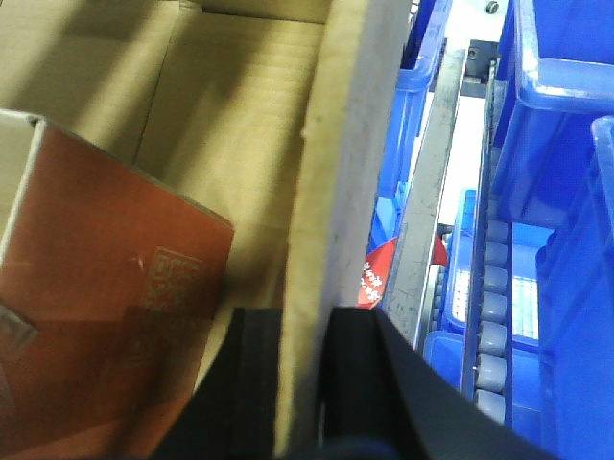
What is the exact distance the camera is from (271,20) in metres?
0.32

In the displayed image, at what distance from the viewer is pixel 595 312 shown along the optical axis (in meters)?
0.33

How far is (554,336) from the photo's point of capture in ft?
1.31

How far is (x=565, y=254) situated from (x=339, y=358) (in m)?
0.41

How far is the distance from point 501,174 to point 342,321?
1.496 ft

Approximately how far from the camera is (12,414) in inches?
5.77

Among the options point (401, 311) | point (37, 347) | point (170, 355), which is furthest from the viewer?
point (401, 311)

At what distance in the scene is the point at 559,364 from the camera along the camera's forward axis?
37.6 centimetres

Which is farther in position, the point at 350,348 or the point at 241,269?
the point at 241,269

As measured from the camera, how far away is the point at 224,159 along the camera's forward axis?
0.28m

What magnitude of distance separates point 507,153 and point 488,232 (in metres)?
0.11

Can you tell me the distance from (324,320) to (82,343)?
11.7 centimetres

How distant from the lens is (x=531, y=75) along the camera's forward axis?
0.40 meters

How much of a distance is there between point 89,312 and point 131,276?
2.2cm

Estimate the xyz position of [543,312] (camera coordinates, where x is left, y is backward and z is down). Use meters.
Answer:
(-0.227, -0.457, 0.095)

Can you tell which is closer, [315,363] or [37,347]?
[315,363]

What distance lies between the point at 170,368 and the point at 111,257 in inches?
3.27

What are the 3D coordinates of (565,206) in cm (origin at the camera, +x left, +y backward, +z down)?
(-27.1, -49.9, -0.8)

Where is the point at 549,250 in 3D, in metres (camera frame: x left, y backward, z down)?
(-0.261, -0.511, 0.039)

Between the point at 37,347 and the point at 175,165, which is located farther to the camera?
the point at 175,165

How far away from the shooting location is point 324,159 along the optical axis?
0.262 feet

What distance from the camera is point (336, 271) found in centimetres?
10.0

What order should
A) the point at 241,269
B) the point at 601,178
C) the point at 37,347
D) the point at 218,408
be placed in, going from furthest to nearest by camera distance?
the point at 601,178 > the point at 241,269 > the point at 37,347 > the point at 218,408
